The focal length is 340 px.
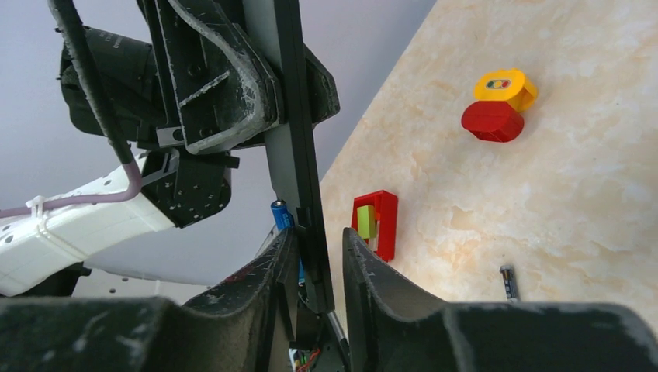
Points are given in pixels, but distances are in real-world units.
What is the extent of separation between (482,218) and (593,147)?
126 millimetres

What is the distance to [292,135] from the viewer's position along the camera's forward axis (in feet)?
0.380

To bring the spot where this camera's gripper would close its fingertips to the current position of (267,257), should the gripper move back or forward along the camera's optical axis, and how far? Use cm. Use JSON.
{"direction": "back", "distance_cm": 4.4}

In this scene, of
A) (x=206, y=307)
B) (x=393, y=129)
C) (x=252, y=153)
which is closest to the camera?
(x=206, y=307)

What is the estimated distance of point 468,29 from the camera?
50.7 cm

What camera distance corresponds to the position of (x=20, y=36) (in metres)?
0.482

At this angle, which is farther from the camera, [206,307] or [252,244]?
[252,244]

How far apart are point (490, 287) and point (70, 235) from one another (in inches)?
16.00

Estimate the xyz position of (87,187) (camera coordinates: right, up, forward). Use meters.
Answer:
(-0.215, 0.000, 0.295)

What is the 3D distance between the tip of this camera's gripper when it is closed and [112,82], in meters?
0.178

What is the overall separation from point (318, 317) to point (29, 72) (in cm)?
58.4

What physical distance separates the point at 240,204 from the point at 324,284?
2.105 ft

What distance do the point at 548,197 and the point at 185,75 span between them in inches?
13.53

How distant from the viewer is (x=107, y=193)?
279 mm

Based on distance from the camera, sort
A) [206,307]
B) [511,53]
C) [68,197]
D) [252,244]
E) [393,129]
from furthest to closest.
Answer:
[252,244] > [393,129] > [511,53] > [68,197] > [206,307]

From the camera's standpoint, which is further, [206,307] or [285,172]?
[285,172]

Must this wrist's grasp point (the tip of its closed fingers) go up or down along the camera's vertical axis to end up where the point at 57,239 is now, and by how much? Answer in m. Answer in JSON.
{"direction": "down", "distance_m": 0.025}

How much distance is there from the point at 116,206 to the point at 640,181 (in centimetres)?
44.1

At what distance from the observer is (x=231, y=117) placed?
0.147 metres

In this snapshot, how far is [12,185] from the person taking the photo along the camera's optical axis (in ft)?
1.878

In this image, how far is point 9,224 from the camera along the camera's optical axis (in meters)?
0.301

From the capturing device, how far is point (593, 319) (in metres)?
0.033

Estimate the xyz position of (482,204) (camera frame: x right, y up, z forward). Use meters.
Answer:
(0.178, -0.019, 0.389)

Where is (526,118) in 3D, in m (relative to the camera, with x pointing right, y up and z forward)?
(0.226, 0.080, 0.382)

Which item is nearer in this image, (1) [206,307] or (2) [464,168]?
(1) [206,307]

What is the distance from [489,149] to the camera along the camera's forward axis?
407 millimetres

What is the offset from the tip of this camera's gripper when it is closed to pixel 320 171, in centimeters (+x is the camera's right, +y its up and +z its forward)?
(-1.5, 5.7, 59.9)
